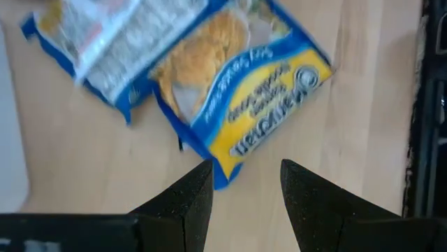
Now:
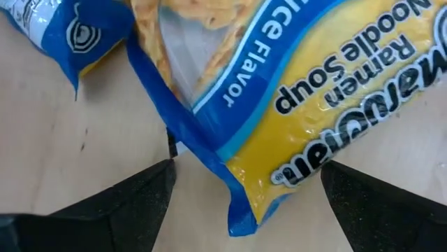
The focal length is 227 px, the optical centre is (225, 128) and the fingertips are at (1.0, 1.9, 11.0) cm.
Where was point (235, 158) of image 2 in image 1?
[211, 145]
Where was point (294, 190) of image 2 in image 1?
[243, 159]
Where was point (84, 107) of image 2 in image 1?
[129, 132]
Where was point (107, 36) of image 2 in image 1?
[143, 95]
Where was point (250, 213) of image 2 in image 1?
[222, 172]
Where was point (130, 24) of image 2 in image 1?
[158, 90]
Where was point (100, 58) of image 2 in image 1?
[139, 105]
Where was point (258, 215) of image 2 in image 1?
[227, 174]
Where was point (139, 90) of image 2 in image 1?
[158, 120]
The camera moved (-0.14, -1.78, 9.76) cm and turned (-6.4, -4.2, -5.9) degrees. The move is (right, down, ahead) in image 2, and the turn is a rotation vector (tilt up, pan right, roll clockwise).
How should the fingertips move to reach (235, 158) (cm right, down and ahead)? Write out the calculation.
Same point in image 1: (211, 145)
Lens distortion: small
With the camera's turn undone = (211, 145) rotated by (6.4, 4.2, 5.9) degrees = (227, 119)
Parallax in y = 119 - 158 = -39 px
Pixels from centre = 119 - 128 = -9 px
Depth = (focal length * move down - pixels from centre * move ahead) / parallax = (227 * (-1.78) - (-9) * 9.76) / (-39) = (-404.06 - (-87.84)) / (-39) = -316.22 / (-39) = 8.1 cm
Right of the camera = (x - centre x) * depth / focal length = (235 - 225) * 8.1 / 227 = 0.4 cm
Down from the camera = (y - centre y) * depth / focal length = (158 - 128) * 8.1 / 227 = 1.1 cm
Offset = (right, down, depth) - fingertips = (0.4, 1.1, 8.1) - (1.0, 1.9, 11.0) = (-0.6, -0.8, -2.9) cm
Would closing now pinch that exact spot? maybe
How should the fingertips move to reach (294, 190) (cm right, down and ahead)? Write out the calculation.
Same point in image 1: (243, 159)
Lens distortion: small
With the camera's turn undone = (243, 159) rotated by (6.4, 4.2, 5.9) degrees = (258, 136)
Parallax in y = 136 - 190 = -54 px
Pixels from centre = 136 - 128 = 8 px
Depth = (focal length * move down - pixels from centre * move ahead) / parallax = (227 * (-1.78) - 8 * 9.76) / (-54) = (-404.06 - 78.08) / (-54) = -482.14 / (-54) = 8.9 cm
Right of the camera = (x - centre x) * depth / focal length = (294 - 225) * 8.9 / 227 = 2.7 cm
Down from the camera = (y - centre y) * depth / focal length = (190 - 128) * 8.9 / 227 = 2.4 cm
Offset = (right, down, depth) - fingertips = (2.7, 2.4, 8.9) - (1.0, 1.9, 11.0) = (1.7, 0.5, -2.1) cm
Would closing now pinch that exact spot? yes
